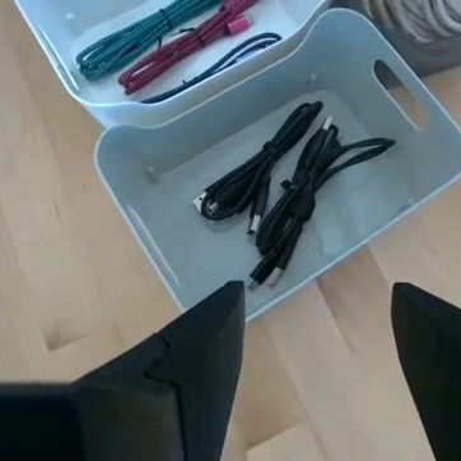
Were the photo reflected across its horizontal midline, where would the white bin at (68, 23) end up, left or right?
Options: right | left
left
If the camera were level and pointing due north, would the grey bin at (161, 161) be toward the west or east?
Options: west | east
west
